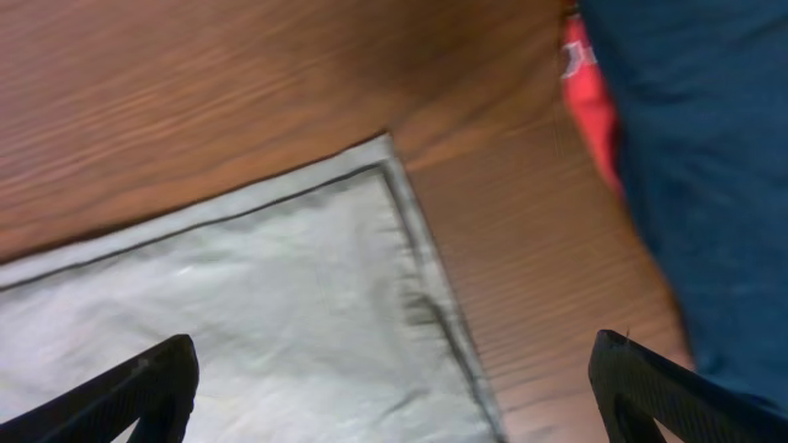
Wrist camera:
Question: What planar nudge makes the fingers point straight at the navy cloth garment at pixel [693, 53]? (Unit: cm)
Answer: 15.4 centimetres to the right, 6.5 centimetres up

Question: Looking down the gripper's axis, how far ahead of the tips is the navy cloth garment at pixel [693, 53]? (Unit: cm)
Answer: 14.8 centimetres

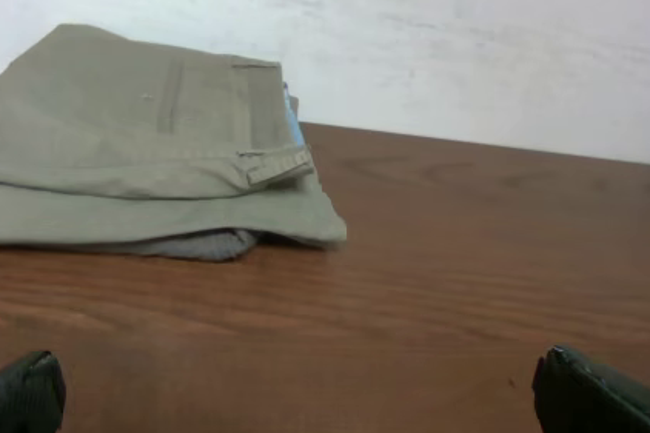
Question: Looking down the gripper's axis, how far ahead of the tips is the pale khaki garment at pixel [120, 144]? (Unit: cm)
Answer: 28.8 centimetres

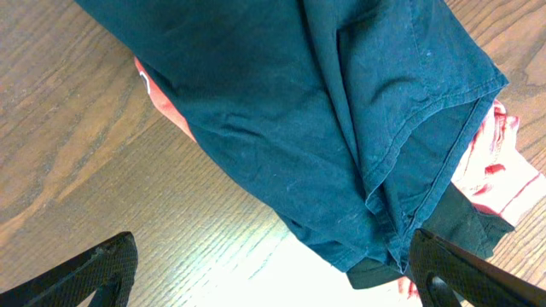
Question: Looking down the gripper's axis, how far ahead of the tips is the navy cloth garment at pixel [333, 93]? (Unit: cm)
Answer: 14.3 centimetres

